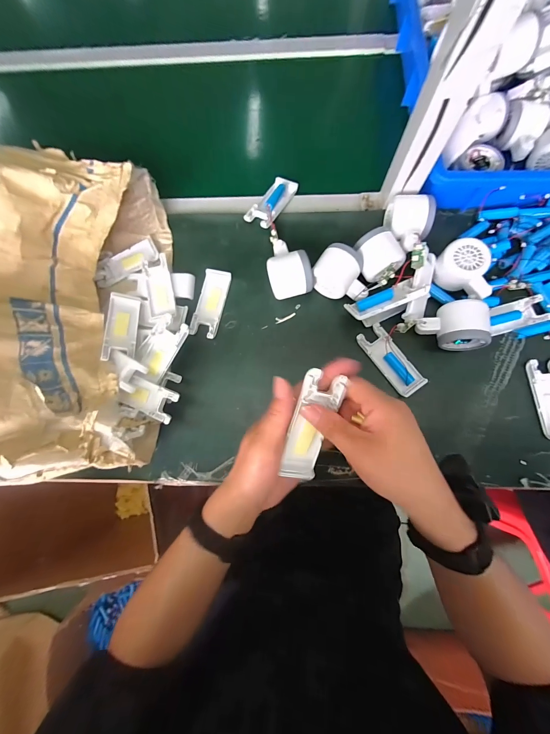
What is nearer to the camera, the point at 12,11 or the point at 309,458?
the point at 309,458

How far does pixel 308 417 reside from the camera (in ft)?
0.83

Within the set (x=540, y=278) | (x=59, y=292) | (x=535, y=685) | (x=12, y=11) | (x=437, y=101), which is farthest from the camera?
(x=12, y=11)

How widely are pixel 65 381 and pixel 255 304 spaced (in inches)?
10.44

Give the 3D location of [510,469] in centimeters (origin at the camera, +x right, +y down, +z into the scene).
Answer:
(30.4, 13.3, 35.8)

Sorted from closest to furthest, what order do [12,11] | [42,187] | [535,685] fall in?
1. [535,685]
2. [42,187]
3. [12,11]

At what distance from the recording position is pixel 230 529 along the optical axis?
270 mm

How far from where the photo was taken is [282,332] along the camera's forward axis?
41.0cm

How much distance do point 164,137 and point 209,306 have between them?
62.3 cm

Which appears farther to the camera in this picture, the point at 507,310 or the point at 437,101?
the point at 507,310

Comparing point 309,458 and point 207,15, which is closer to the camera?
point 309,458

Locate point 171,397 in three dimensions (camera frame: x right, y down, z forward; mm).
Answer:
(-127, 37, 342)

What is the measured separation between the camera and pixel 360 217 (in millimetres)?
424

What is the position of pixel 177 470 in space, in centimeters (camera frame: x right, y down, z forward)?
(-13.2, 14.0, 37.5)

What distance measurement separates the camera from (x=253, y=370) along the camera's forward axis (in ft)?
1.33

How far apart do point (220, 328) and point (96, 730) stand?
41.5 centimetres

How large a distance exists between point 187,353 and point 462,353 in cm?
39.3

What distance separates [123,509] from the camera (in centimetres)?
110.9

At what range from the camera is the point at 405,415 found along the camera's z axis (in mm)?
243

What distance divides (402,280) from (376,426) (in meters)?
0.25

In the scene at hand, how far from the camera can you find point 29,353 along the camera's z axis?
1.053ft

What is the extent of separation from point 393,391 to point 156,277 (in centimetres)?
38.4

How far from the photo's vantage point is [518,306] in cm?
39.3
